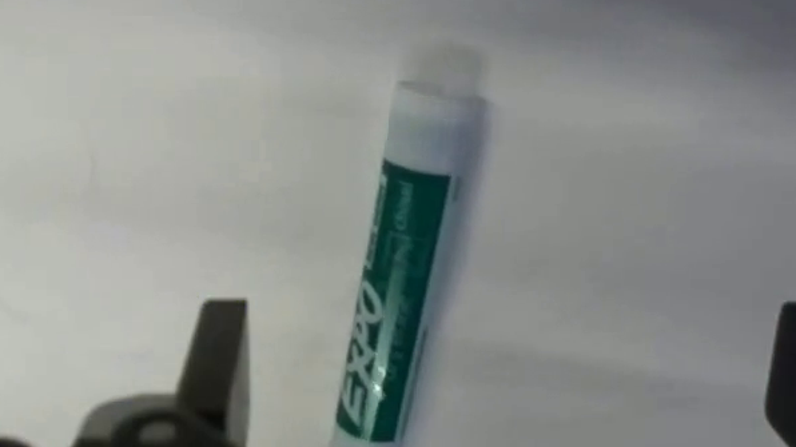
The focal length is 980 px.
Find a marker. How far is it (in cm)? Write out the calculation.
Pixel: (434, 108)
Endpoints: (361, 283), (437, 298)
Span in the image = √((437 − 361)² + (298 − 283)²) = 77 px
True span ≈ 1.8 cm
Distance from the camera = focal length × true span / span in the image = 980 × 1.8 / 77 = 22.9 cm
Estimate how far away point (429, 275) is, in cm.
22.7
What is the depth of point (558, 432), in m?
0.24
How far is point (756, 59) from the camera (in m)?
0.22
